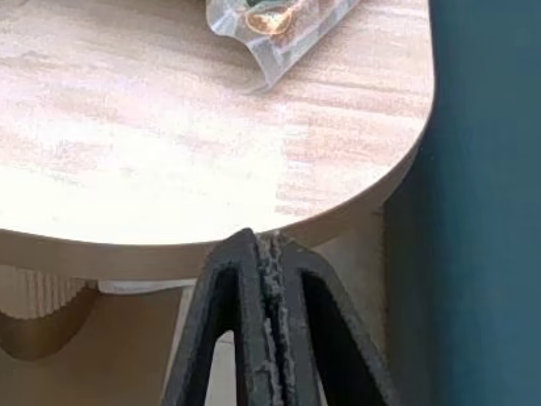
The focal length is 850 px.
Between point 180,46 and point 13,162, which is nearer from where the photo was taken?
point 13,162

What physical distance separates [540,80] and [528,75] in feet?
0.05

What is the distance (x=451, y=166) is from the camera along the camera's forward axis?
2.917ft

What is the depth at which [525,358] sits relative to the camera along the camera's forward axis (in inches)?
28.00

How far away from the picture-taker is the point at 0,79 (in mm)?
366

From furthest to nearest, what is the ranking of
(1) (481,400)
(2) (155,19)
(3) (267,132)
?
(1) (481,400)
(2) (155,19)
(3) (267,132)

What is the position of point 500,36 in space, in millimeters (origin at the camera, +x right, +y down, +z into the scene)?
(267, -193, 1057)

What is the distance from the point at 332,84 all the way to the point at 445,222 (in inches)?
18.48

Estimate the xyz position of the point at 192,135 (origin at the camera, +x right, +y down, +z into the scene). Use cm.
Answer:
(-3.3, -2.7, 35.9)

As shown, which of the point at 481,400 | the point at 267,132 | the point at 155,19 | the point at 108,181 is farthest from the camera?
the point at 481,400

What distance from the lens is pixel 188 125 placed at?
1.195ft

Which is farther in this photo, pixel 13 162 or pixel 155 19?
pixel 155 19

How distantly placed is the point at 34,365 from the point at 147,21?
2.480ft

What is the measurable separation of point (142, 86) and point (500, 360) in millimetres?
448

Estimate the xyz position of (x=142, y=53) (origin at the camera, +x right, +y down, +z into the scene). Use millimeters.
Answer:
(-59, -68, 395)

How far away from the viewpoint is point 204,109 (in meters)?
0.37

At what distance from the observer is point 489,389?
691 millimetres

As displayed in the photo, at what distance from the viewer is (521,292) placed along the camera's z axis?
2.503 feet

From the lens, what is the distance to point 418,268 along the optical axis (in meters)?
0.86

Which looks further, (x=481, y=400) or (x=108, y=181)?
(x=481, y=400)

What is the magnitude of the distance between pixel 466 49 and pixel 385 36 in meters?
0.62

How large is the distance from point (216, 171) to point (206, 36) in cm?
9.6

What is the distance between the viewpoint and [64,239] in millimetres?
306
